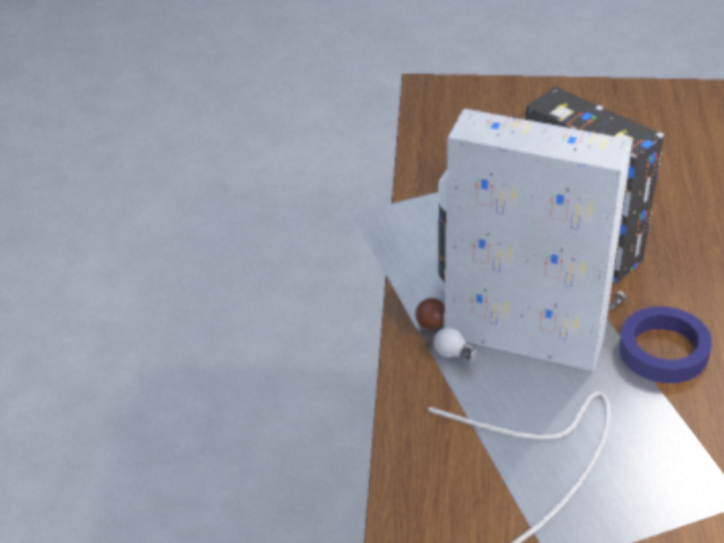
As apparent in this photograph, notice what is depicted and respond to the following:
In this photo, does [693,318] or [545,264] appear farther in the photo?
[693,318]

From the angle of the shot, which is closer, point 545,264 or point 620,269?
point 545,264

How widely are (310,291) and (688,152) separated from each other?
3.525 feet

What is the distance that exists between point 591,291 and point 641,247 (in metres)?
0.229

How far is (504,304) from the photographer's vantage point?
1.400m

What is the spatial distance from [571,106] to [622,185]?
245mm

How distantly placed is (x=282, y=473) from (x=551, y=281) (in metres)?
1.026

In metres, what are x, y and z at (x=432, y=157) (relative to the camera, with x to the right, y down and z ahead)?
(0.102, -0.163, 1.748)

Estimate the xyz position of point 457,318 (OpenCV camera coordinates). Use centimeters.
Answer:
(11.3, 5.6, 144.2)

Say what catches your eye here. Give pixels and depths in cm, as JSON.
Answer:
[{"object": "bulb", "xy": [454, 344], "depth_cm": 142.2}, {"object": "box", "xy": [532, 235], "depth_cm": 132.1}]

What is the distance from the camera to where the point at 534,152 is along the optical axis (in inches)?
49.32

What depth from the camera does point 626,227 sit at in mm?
1475

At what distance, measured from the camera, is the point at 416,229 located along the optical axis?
5.338 feet

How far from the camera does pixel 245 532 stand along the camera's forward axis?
214.6 cm

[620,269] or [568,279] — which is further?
[620,269]

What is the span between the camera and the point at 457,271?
1.394 meters

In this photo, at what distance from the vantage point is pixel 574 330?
1387 mm

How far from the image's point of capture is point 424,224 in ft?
5.362
